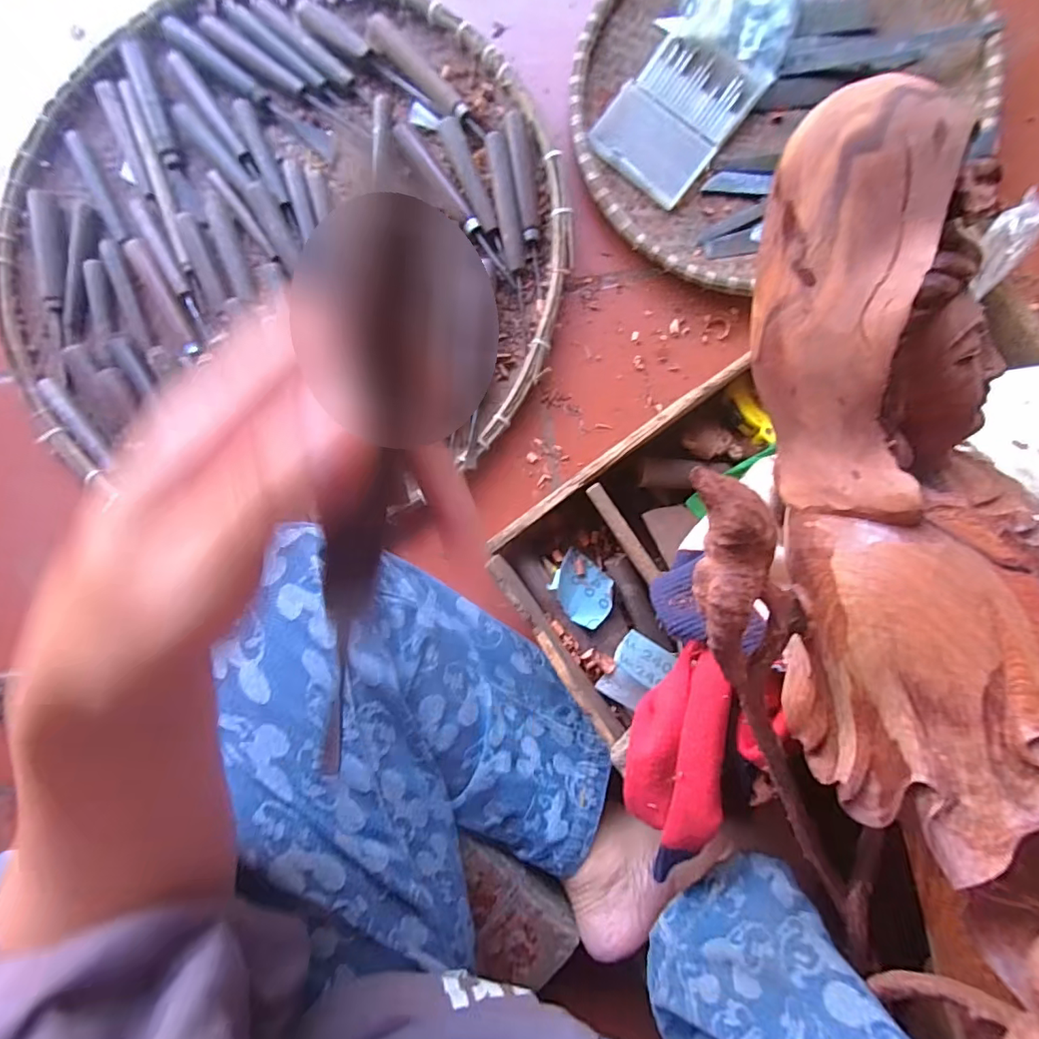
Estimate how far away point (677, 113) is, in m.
0.45
